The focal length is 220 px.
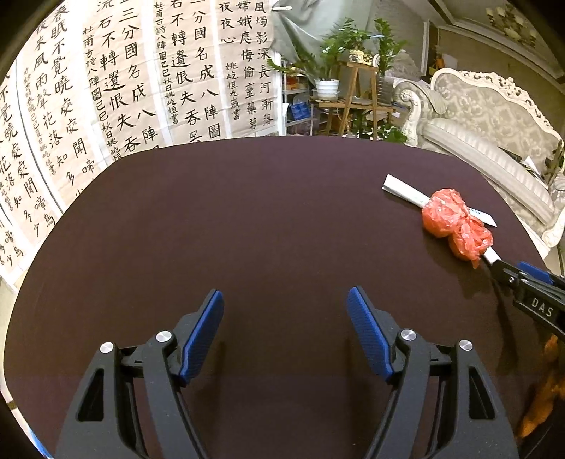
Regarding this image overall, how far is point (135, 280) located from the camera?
151 mm

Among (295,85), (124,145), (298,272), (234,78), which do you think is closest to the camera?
(298,272)

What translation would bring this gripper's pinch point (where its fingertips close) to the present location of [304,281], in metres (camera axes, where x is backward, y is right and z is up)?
(-0.021, 0.014, 0.004)

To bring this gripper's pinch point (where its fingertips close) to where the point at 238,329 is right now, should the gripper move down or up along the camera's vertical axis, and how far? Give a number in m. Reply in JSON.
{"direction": "down", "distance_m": 0.024}

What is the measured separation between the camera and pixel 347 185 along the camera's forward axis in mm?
233

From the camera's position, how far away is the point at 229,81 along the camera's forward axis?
788 mm

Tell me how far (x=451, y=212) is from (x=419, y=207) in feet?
0.199

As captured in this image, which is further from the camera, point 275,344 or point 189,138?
point 189,138

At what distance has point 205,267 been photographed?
0.528 feet

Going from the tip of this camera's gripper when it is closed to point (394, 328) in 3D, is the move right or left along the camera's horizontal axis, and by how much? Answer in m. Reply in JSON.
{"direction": "right", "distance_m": 0.046}

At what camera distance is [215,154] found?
0.989ft

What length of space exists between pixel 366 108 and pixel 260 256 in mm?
1378

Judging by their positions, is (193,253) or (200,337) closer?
(200,337)

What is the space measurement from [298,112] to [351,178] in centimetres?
140.2

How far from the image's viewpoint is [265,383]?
4.07 inches

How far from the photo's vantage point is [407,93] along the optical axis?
1.185 m

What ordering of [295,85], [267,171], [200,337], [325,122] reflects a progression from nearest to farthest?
1. [200,337]
2. [267,171]
3. [295,85]
4. [325,122]

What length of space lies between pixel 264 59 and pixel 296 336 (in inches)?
46.45

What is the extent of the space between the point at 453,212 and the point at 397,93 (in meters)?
1.745

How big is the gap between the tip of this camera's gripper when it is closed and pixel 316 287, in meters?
0.028

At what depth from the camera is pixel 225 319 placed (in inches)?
5.21

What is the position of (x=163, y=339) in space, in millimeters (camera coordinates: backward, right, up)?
(-68, -47, -39)

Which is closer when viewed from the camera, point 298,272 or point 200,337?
point 200,337

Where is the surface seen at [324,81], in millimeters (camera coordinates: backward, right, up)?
(-1038, 234, 943)

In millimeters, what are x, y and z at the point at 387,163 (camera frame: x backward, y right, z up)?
(-275, 147, 107)

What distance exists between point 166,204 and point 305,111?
149.5cm

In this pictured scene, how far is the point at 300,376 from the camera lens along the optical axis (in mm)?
106
